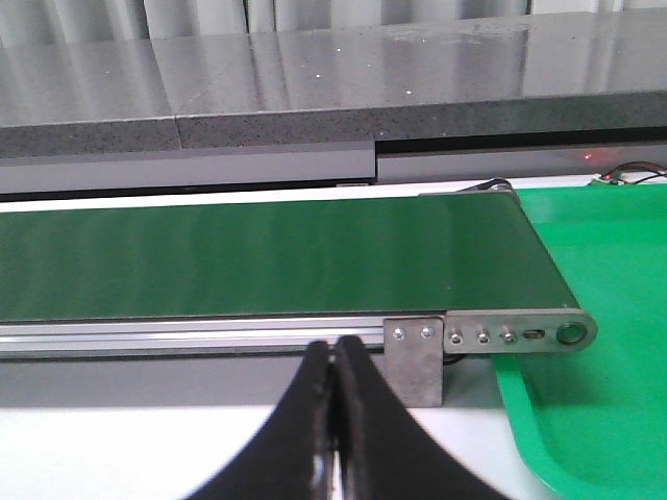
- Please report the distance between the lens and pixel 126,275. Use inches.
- Approximately 13.5 in.
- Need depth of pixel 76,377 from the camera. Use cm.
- About 36.4 cm.
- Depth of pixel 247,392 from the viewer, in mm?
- Approximately 341 mm.
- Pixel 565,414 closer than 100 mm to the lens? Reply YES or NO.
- NO.
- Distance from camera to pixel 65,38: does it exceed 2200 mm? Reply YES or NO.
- NO.
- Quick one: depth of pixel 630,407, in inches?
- Maybe 12.0 in.
